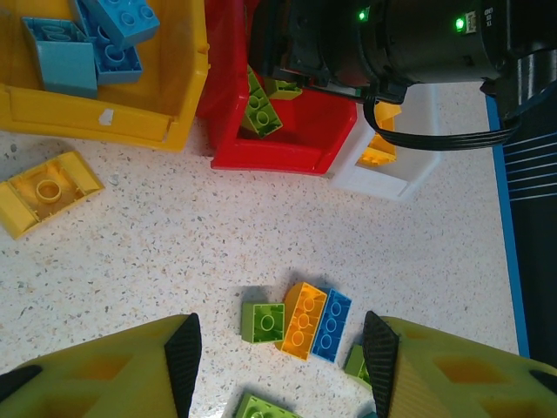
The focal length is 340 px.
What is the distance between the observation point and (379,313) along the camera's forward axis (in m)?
0.40

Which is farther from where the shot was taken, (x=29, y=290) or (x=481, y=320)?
(x=481, y=320)

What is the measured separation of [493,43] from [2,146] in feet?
0.92

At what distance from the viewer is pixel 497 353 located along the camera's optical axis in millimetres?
66

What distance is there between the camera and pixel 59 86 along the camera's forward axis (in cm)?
22.2

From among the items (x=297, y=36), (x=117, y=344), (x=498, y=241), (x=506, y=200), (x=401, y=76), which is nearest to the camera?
(x=117, y=344)

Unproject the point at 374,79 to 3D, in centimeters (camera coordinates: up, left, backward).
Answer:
(7.3, -5.4, -19.1)

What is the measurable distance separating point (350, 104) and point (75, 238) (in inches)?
9.61

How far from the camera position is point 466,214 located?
54.5cm

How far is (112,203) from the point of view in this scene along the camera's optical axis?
252mm

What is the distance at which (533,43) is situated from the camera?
0.13 m

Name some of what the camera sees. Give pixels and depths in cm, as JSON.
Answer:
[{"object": "white container", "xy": [374, 178], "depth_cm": 36.0}, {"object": "yellow container", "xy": [88, 117], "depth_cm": 21.6}]

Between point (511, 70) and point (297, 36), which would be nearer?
point (511, 70)

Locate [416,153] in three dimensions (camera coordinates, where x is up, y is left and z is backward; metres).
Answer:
(0.063, -0.159, -0.388)

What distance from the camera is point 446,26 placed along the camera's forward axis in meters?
0.14

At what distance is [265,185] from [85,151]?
156 mm

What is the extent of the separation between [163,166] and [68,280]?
108mm

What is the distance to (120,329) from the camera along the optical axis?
0.24 meters
